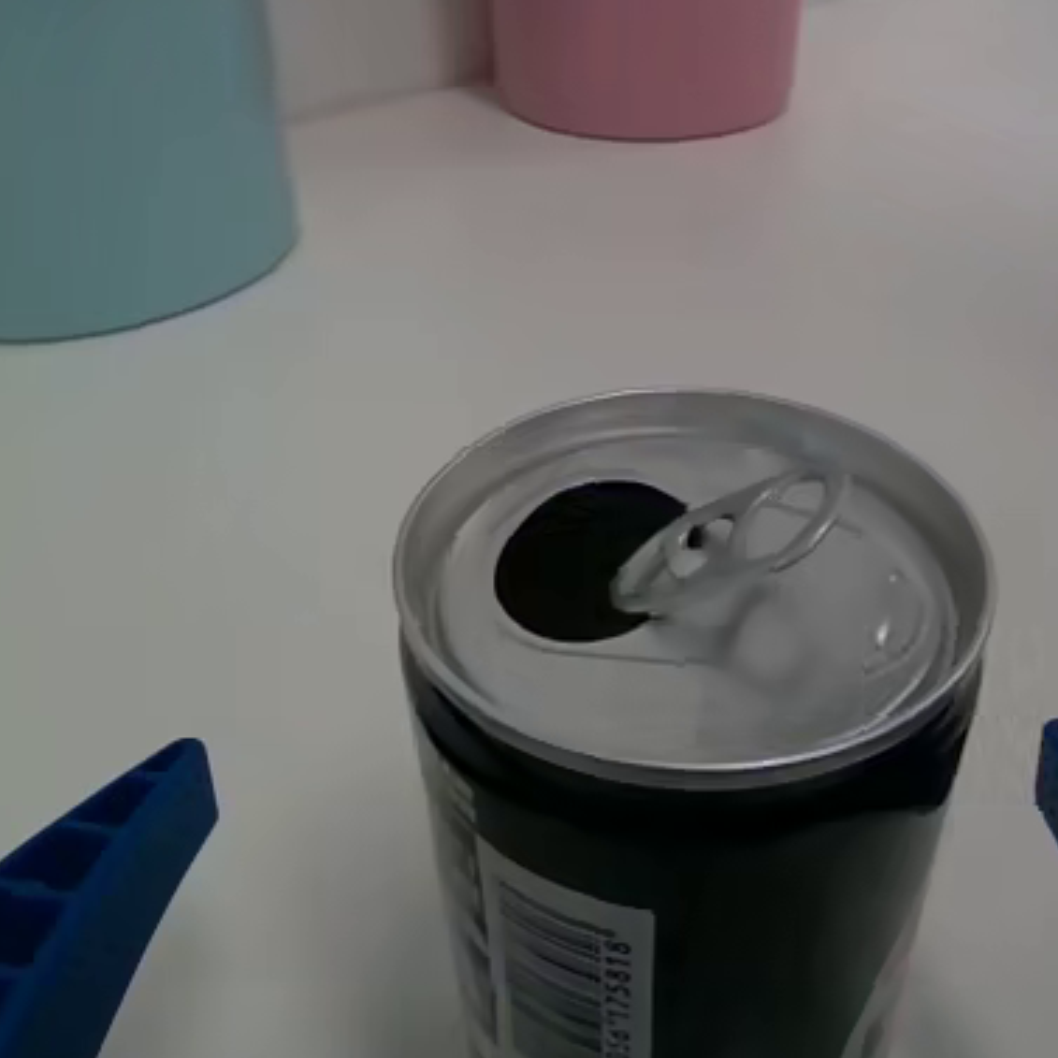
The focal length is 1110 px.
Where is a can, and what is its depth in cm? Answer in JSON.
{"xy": [688, 747], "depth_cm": 8.2}
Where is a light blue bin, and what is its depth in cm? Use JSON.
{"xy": [119, 57], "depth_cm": 31.8}
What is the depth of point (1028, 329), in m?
0.351
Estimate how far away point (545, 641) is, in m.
0.092
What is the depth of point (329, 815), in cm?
19.8
